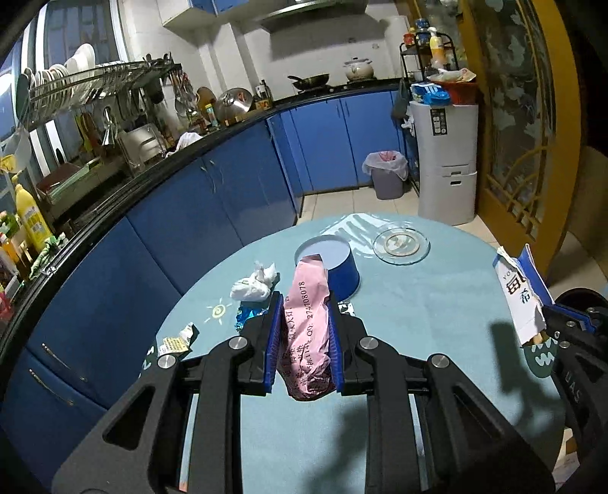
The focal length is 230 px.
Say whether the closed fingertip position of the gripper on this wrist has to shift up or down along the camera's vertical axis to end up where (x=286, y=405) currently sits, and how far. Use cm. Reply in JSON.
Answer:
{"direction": "down", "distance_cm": 12.0}

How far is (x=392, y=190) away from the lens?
1.515 m

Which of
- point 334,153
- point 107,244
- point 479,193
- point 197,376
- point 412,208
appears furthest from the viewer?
point 334,153

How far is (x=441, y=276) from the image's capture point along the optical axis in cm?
25.9

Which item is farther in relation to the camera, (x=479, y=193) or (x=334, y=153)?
(x=334, y=153)

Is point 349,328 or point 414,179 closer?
point 349,328

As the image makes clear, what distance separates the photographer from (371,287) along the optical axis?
0.281 m

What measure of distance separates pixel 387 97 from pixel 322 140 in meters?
0.584

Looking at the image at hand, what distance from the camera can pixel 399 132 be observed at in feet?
4.735

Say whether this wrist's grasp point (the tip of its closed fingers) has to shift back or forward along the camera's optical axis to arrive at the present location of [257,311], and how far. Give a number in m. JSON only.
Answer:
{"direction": "forward", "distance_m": 0.153}

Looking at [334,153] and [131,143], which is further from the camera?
[334,153]

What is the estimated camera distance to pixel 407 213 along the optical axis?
1379 mm

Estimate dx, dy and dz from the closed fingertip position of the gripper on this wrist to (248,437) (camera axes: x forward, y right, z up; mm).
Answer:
(31, -52, -150)

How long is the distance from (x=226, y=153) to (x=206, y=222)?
314 mm

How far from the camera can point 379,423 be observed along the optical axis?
0.044 metres

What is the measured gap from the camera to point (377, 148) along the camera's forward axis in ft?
5.104

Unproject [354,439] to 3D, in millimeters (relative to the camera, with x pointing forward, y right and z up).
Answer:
(144, 43, -167)

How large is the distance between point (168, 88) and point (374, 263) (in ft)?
5.223

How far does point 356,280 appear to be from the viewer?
0.917ft

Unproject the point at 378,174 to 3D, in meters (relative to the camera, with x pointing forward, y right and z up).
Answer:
(1.473, 0.504, 0.471)

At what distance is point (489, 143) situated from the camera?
32.92 inches

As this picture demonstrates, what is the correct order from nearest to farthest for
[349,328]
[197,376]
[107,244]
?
1. [197,376]
2. [349,328]
3. [107,244]

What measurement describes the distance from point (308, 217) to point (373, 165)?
1.894ft

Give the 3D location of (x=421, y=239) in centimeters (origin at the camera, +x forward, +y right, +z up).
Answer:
(32.2, 17.7, 0.7)

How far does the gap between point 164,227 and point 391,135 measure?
1553 mm

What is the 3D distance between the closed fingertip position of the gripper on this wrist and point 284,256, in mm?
248

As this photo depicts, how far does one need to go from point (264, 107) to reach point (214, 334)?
1.743 m
